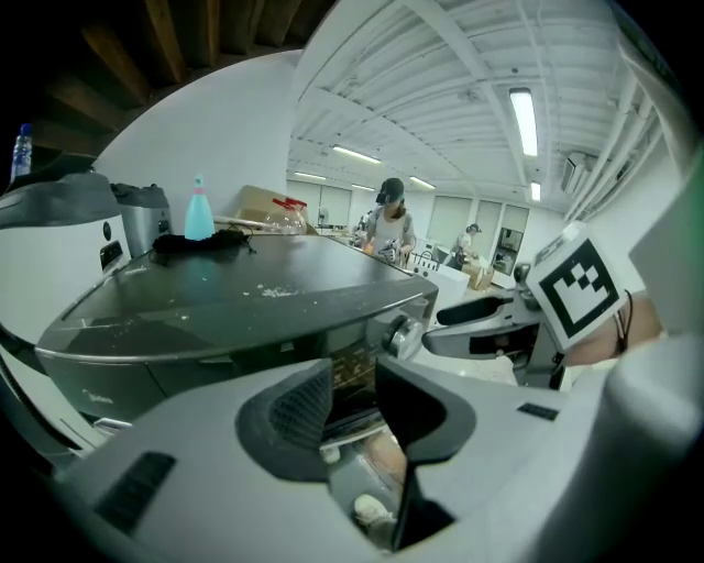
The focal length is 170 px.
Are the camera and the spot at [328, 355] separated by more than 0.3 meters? no
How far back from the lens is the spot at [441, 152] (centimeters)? Estimated at 272.0 centimeters.
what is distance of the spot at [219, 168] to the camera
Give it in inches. Maybe 36.3 inches.
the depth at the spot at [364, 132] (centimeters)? Roughly 257.8 centimeters from the viewpoint.
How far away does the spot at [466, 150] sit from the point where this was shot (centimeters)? Its depth is about 230.8 centimeters.
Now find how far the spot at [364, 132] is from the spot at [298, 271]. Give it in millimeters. Looks like 3647 millimeters.
